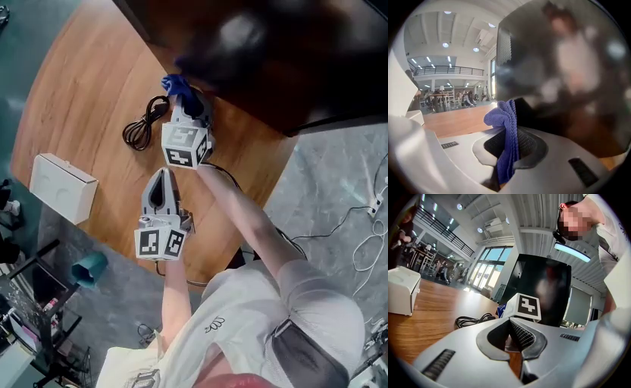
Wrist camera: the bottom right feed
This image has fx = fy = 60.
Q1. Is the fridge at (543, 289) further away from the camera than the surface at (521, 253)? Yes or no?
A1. No.

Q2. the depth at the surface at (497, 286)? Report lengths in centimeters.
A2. 338.1cm.

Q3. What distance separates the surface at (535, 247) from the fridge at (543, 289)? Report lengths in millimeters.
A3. 2371mm.

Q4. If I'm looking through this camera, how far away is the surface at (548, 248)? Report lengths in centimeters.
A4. 156.0cm.

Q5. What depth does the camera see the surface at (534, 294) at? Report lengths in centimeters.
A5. 30.3cm.

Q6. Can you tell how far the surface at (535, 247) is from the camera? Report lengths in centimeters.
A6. 180.7cm.

